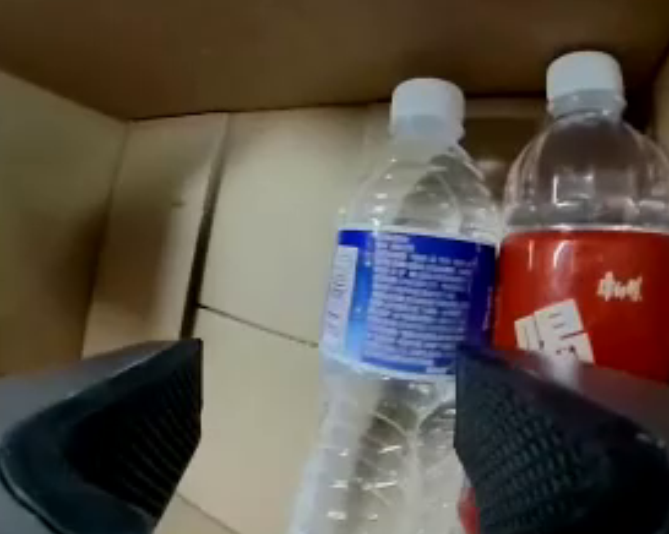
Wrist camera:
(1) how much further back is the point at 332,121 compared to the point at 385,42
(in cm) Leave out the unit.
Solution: 7.1
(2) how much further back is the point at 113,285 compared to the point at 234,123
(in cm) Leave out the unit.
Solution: 5.4
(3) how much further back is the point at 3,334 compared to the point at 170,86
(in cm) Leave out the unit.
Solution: 4.0
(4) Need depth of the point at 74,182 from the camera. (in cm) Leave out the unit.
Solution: 26.9
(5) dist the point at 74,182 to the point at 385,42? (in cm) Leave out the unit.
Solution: 28.3
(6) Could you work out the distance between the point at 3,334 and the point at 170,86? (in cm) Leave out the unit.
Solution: 24.3
